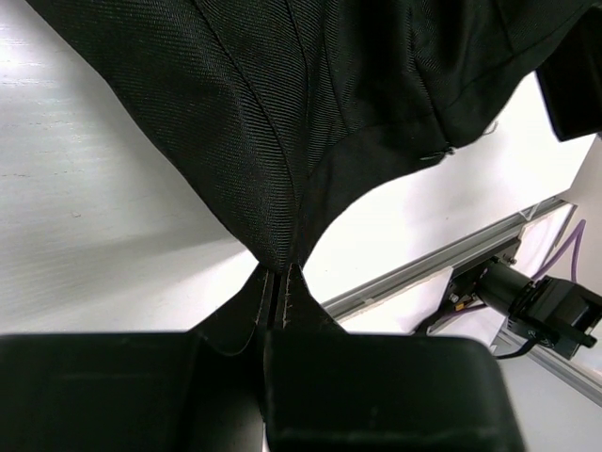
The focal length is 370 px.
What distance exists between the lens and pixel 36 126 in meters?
0.14

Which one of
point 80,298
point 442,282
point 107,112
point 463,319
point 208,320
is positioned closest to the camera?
point 208,320

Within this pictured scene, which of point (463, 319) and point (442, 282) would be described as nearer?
point (442, 282)

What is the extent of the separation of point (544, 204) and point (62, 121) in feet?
2.25

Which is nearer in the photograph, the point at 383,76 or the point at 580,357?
the point at 383,76

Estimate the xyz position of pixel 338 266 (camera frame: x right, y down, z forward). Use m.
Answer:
(0.037, 0.031, 0.312)

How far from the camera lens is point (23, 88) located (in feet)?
0.44

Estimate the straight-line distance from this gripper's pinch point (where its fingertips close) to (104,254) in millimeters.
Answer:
96

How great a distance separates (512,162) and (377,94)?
28.3cm

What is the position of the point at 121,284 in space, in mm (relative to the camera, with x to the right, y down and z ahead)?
(-92, 30, 197)

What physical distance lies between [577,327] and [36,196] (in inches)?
20.26

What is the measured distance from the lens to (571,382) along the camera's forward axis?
707mm

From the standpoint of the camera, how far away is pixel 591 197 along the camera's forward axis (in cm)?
64.1

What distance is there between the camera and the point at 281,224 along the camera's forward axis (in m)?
0.15

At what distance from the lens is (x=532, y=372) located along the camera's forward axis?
741mm

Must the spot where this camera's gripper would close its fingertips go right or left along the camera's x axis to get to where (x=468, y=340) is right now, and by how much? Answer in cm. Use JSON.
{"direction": "right", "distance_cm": 2.2}

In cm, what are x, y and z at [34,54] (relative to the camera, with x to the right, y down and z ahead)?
(-9.3, -6.3, 13.1)

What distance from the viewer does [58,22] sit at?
129 millimetres

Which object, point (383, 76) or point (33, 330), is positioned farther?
point (383, 76)

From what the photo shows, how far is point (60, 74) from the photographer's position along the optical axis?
0.453ft

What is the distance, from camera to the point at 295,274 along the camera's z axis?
0.13 metres

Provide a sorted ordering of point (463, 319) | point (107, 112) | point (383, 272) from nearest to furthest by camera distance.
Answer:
point (107, 112)
point (383, 272)
point (463, 319)

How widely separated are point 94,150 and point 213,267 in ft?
0.33

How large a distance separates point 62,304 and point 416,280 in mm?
346

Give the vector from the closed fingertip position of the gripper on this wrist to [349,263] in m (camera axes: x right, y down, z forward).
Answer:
(0.054, 0.012, 0.172)

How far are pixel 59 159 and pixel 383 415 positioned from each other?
16.7 centimetres

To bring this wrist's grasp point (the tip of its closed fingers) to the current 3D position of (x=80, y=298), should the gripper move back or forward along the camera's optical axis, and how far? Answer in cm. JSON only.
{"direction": "forward", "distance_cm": 3.7}
